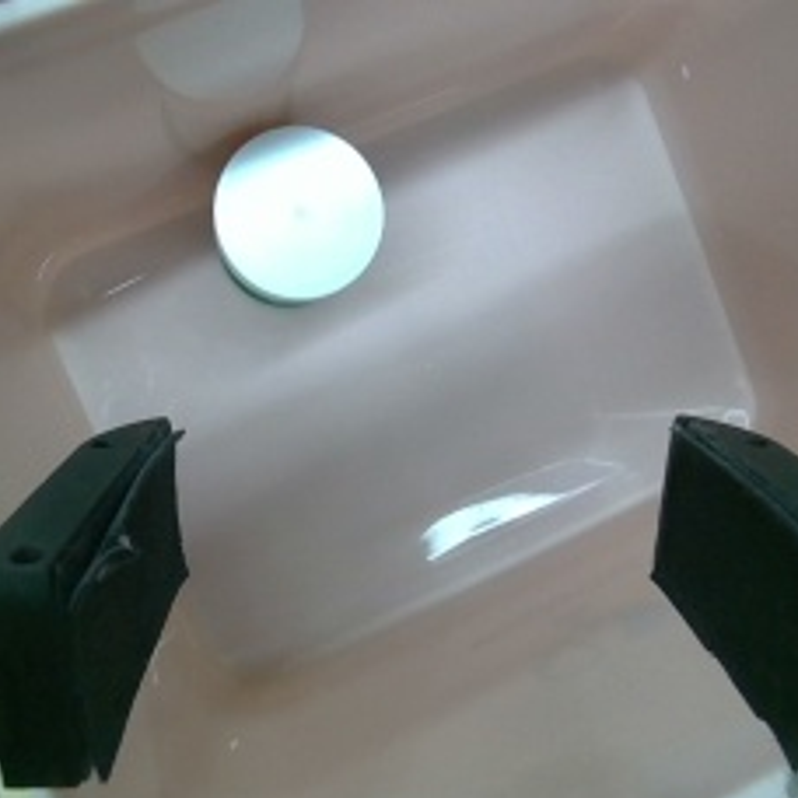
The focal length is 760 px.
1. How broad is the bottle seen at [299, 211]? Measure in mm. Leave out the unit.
39
